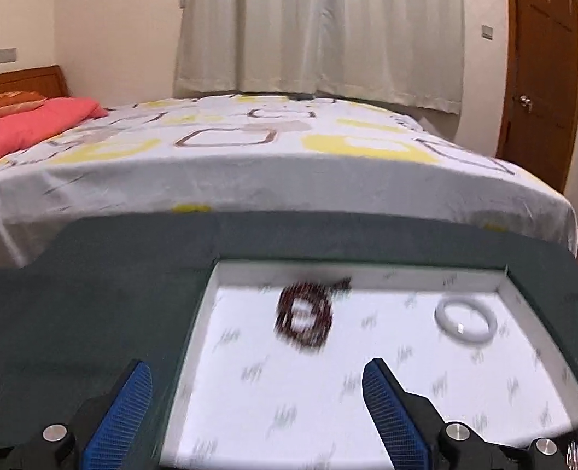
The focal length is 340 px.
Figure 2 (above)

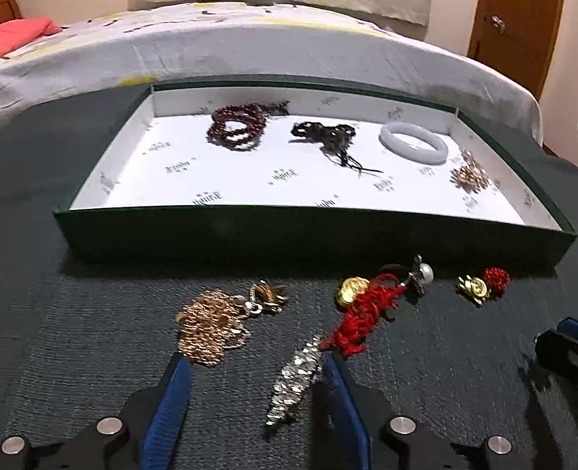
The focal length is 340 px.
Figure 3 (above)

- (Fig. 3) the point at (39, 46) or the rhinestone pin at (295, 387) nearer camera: the rhinestone pin at (295, 387)
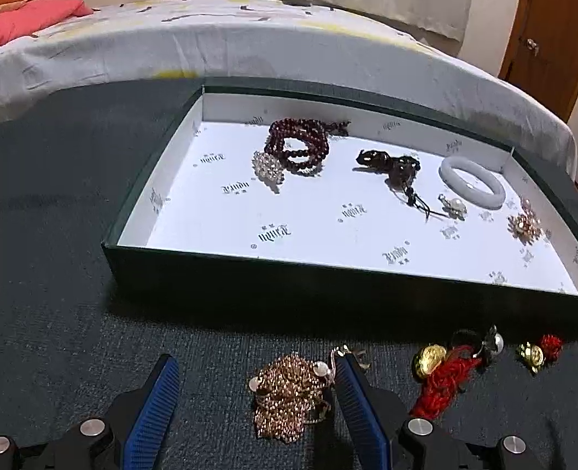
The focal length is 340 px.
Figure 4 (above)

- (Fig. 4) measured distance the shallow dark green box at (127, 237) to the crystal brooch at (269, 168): 0.118 m
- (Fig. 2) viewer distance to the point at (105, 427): 0.067 m
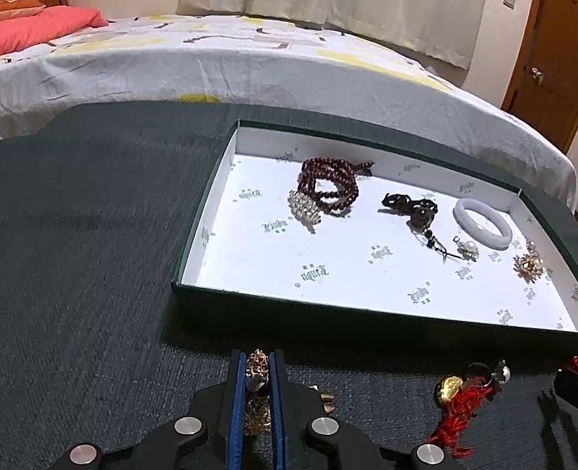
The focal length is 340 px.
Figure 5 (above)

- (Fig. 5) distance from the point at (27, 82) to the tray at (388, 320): 0.730 m
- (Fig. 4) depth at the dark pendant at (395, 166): 0.245 m
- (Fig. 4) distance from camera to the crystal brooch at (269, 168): 0.233 m
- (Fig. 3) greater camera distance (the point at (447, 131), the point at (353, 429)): the point at (447, 131)
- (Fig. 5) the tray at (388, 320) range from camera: 0.146 m
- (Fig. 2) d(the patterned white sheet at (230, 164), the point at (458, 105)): 1.796 m
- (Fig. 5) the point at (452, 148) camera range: 0.535 m
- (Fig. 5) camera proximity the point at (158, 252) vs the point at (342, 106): the point at (158, 252)
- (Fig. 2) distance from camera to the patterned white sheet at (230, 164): 0.559 m
